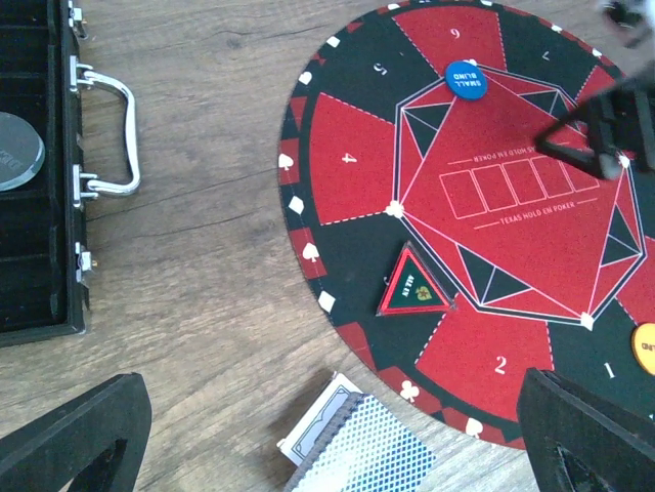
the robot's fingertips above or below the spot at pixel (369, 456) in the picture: Above
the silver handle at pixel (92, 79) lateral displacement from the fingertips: 19 centimeters to the left
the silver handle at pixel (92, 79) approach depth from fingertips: 26 centimeters
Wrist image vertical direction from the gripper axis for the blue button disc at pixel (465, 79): Up
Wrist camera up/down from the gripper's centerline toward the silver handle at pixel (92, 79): Up
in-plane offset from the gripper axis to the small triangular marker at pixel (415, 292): 7 centimeters to the right, 10 centimeters down
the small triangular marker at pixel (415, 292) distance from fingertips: 25 centimeters
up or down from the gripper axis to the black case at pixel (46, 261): Down
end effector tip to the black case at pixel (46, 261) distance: 25 centimeters
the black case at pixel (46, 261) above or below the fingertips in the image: Above
